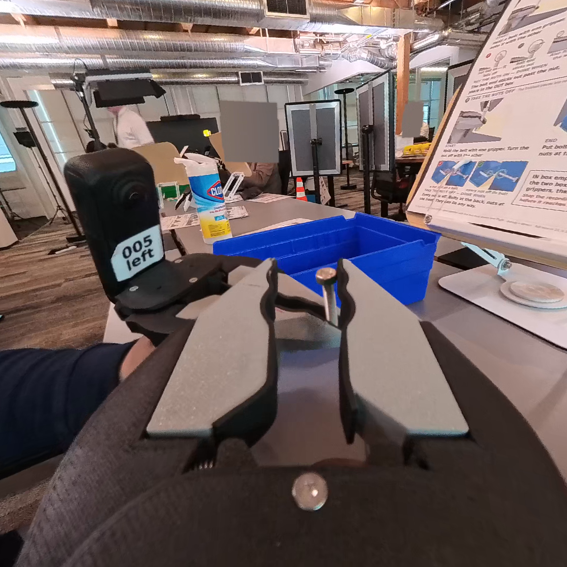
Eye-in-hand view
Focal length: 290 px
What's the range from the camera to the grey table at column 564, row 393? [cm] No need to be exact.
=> 25 centimetres from the camera.
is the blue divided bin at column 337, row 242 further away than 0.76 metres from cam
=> No
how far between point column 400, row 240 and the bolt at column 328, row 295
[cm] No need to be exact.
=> My estimate is 36 centimetres.
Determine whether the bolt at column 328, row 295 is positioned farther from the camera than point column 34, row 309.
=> No
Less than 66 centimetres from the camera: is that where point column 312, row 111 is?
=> No
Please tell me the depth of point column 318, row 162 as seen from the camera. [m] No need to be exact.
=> Close to 1.40 metres.
